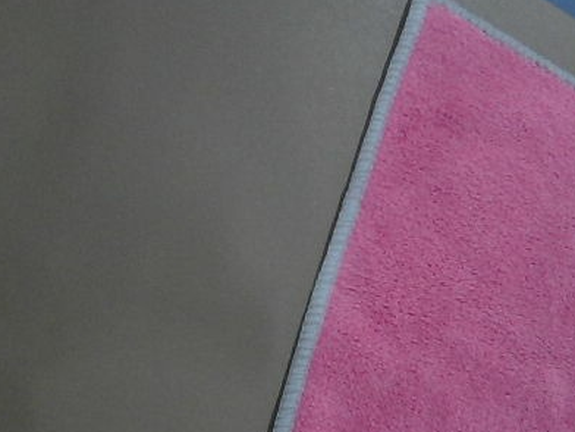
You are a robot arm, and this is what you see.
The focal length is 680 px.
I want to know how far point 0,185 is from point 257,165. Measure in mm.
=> Looks like 80 millimetres.
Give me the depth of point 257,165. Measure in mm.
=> Approximately 236 millimetres.
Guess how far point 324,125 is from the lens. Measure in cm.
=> About 24.6 centimetres.
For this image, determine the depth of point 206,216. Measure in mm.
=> 227 millimetres.
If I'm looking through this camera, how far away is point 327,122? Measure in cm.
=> It's about 24.7 centimetres away.
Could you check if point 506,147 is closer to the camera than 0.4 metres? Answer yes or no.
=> Yes.
